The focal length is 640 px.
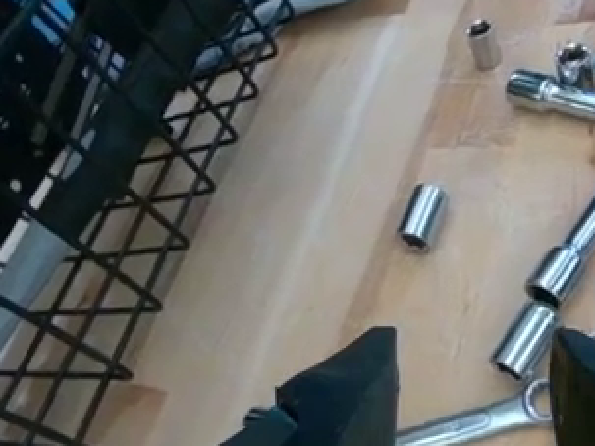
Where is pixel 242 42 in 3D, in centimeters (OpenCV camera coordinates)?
(-3.3, -11.4, 41.8)

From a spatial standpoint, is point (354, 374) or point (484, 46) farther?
point (484, 46)

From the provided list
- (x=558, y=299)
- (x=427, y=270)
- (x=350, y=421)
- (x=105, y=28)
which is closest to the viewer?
(x=350, y=421)

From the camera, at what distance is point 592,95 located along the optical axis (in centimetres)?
26.5

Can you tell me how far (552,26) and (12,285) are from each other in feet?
0.928

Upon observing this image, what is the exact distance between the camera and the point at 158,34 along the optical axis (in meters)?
0.321

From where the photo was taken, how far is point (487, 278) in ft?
0.816

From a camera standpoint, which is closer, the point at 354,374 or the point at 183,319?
the point at 354,374

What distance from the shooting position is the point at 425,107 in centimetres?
32.6

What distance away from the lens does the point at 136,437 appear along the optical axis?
288 millimetres

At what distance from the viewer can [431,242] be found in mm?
268

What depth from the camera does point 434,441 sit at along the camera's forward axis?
0.217m

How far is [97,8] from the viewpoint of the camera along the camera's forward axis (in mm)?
324

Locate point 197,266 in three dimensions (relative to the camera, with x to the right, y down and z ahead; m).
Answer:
(-0.049, 0.022, 0.336)

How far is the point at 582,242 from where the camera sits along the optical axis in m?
0.227

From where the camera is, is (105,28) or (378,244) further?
(105,28)

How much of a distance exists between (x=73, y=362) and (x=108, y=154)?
4.31 inches

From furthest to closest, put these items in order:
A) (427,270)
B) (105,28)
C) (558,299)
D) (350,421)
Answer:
1. (105,28)
2. (427,270)
3. (558,299)
4. (350,421)

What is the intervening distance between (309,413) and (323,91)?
1.039 feet

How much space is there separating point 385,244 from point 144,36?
15.3 cm

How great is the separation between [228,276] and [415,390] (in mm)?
120

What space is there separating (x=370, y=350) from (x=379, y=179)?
0.220m

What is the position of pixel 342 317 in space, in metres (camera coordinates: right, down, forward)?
(0.020, 0.041, 0.272)
